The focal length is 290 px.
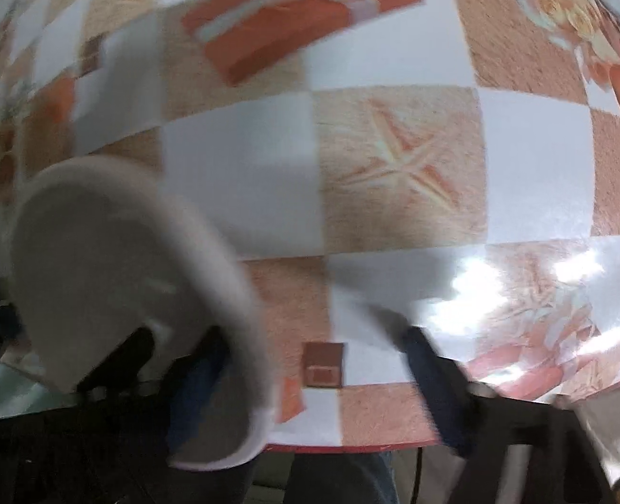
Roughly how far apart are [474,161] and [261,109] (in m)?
0.074

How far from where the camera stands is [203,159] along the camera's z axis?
0.321 ft

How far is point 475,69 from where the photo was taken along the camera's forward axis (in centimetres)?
7.4

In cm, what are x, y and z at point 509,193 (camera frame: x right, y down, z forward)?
(7.0, -2.0, 8.5)

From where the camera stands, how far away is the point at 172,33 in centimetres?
8.4

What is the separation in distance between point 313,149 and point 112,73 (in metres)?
0.101

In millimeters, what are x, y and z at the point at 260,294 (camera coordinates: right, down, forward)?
(-19, 16, 110)

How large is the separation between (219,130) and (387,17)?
0.235 feet

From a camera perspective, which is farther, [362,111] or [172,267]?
[172,267]

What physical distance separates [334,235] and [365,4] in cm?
8.4

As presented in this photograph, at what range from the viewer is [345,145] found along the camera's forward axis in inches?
3.56

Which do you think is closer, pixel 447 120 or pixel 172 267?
pixel 447 120

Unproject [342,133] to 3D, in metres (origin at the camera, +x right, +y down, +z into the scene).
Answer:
(0.011, -0.038, 0.090)

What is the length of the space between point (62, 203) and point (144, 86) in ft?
0.200

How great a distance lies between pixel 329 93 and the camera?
86 millimetres

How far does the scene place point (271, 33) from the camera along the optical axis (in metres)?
0.081

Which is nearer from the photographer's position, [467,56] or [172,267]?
[467,56]

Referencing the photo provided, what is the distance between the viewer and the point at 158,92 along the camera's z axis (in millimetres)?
92

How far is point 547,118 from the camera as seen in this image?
73 mm

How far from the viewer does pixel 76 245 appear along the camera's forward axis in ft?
0.356

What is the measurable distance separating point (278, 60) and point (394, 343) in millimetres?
113
